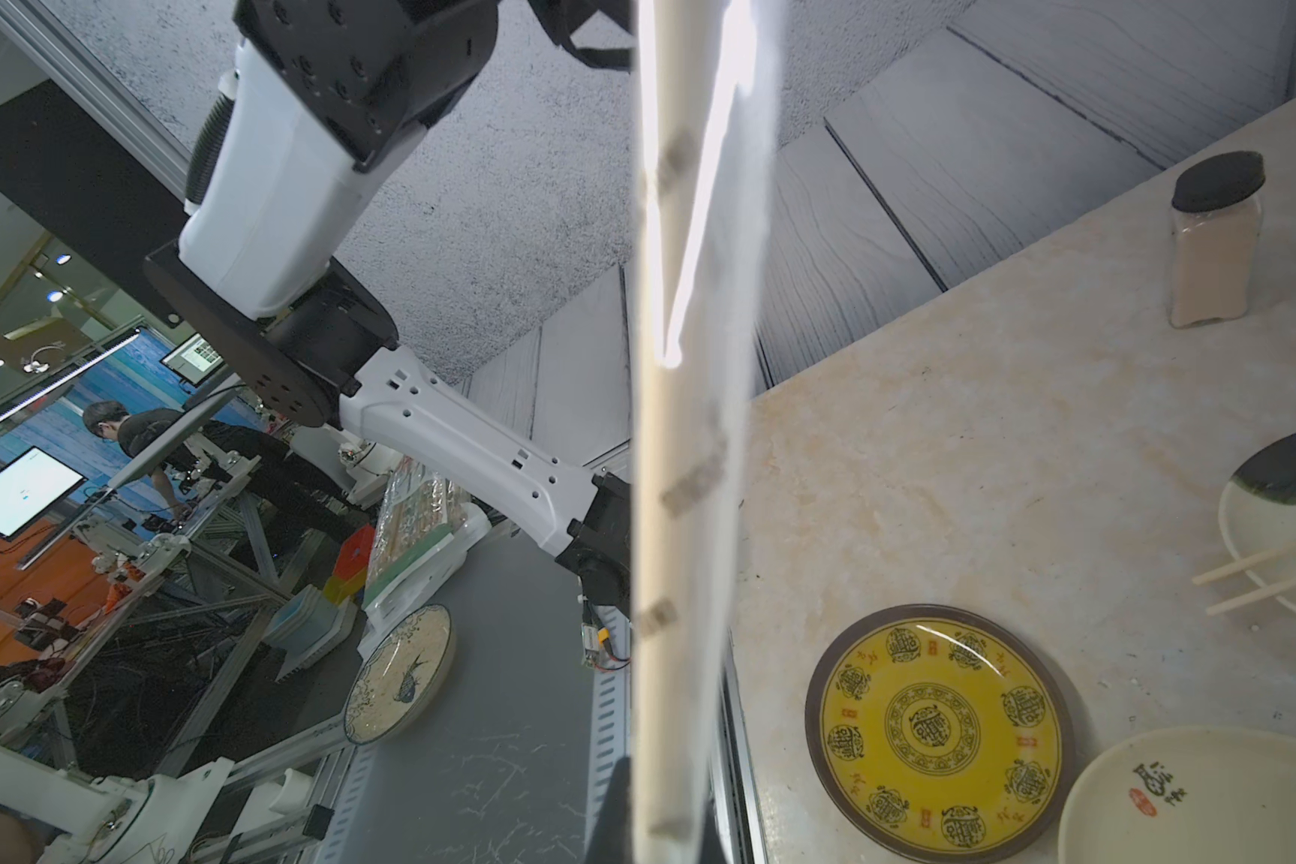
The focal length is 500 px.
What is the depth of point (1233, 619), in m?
0.282
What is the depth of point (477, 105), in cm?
49.5
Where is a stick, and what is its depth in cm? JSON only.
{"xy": [1224, 608], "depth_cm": 27.4}
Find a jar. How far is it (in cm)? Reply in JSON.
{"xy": [1219, 189], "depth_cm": 33.7}
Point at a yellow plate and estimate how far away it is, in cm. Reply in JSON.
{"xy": [939, 724], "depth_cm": 32.1}
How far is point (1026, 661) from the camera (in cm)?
30.8
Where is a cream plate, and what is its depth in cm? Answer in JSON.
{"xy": [1204, 811], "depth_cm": 24.1}
